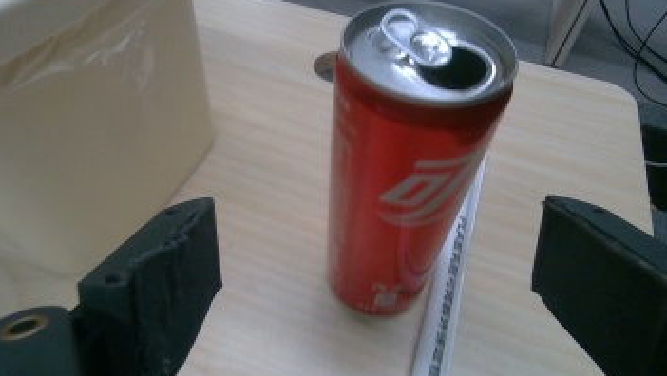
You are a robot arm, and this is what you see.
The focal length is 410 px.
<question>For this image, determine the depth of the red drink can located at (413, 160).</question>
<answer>13.1cm</answer>
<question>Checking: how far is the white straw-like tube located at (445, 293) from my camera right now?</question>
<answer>22.4cm</answer>
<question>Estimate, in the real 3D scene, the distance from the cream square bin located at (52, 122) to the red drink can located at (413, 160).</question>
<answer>14.3cm</answer>
